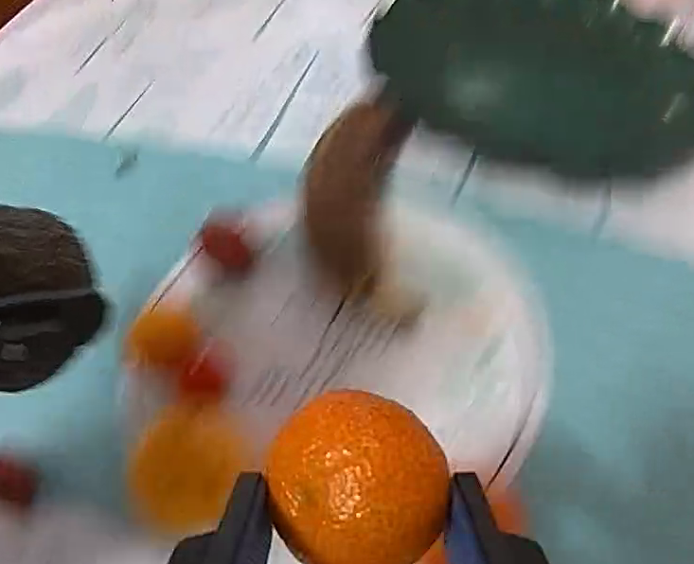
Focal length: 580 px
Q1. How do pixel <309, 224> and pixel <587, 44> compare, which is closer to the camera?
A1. Pixel <309, 224>, by the look of it.

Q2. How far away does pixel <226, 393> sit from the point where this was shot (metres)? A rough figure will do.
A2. The depth is 0.26 m.

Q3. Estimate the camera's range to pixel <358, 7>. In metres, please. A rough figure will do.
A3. About 0.45 m.

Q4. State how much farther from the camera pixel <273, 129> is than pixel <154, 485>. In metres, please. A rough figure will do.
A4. 0.17 m farther.

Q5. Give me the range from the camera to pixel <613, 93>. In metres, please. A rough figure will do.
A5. Pixel <613, 93> sits about 0.35 m away.

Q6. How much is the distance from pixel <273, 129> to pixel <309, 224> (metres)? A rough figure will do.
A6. Around 0.12 m, point to point.

